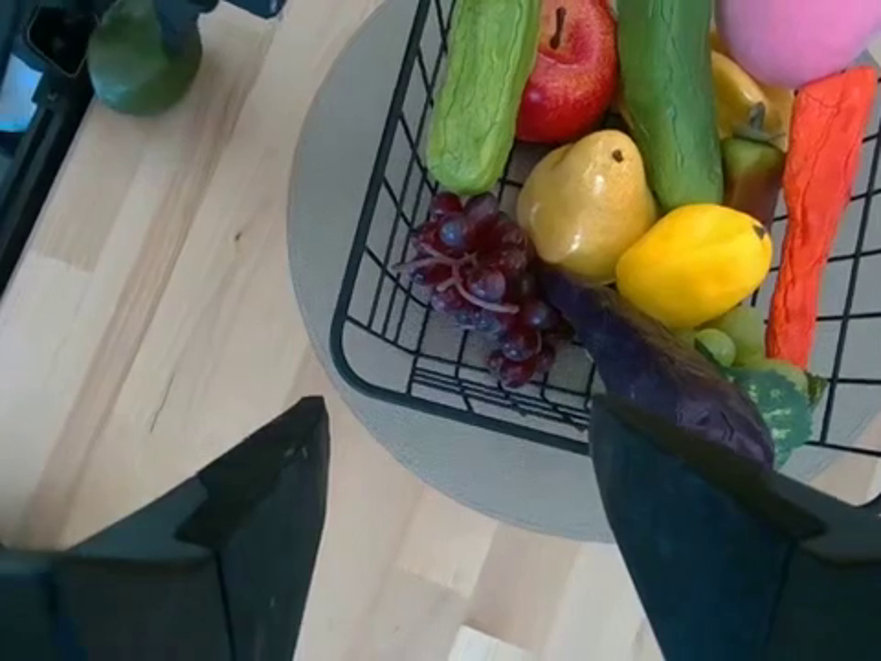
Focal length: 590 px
Prompt: After img = np.fliplr(img), which side of the green fruit near (456,168) is the orange carrot on, right or left?
Response: left

Prompt: Could the gripper sweep through the whole left half of the photo and hit the orange carrot?
Response: no

